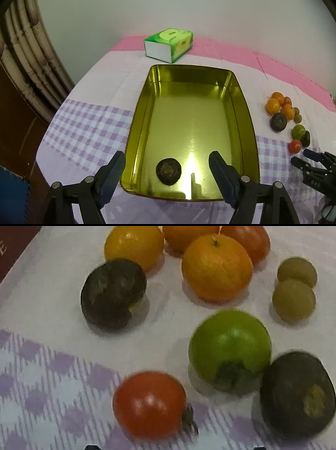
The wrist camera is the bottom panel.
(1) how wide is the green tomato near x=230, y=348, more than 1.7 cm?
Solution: Yep.
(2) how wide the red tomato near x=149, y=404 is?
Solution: Approx. 3.0 cm.
